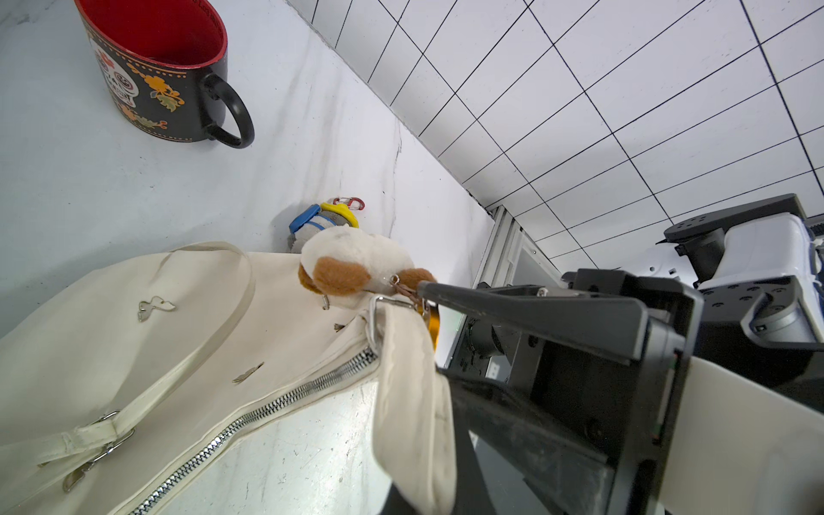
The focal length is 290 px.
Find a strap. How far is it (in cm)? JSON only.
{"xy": [90, 440], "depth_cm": 20.2}
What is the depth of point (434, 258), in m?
0.51
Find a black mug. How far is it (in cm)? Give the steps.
Pixel: (159, 41)
Endpoints: (109, 88), (226, 54)
Size in pixels = √((226 - 109)² + (88 - 54)²) = 122 px
Physical size ≈ 10.9 cm
Depth = focal length · physical size / size in pixels = 290 · 10.9 / 122 = 25.9 cm
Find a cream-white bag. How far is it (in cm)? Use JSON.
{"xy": [181, 328], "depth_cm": 25.8}
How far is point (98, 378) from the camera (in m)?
0.22
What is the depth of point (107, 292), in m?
0.26
